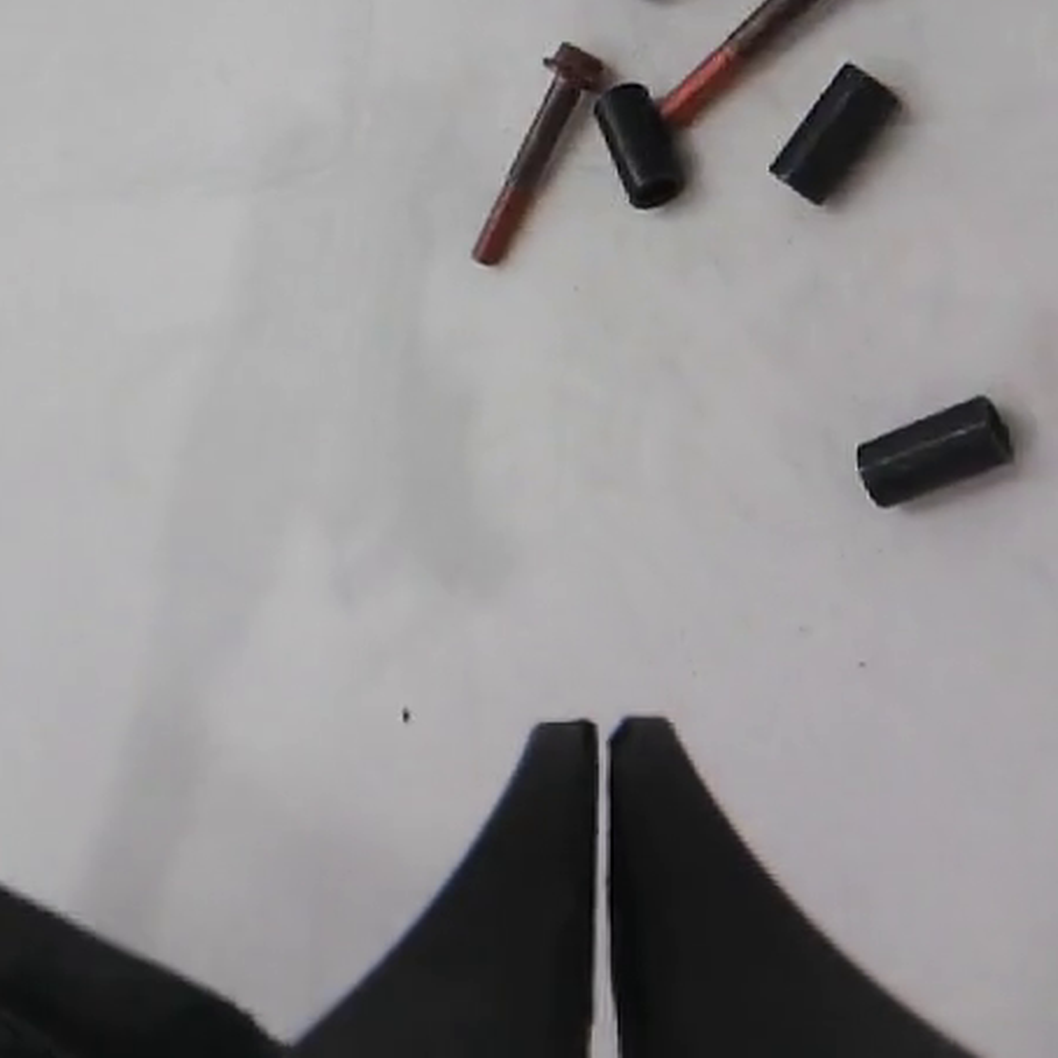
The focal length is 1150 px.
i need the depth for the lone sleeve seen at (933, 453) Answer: Estimated at 27.9 cm.
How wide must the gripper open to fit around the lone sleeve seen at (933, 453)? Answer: Around 1.7 cm, I'd say.
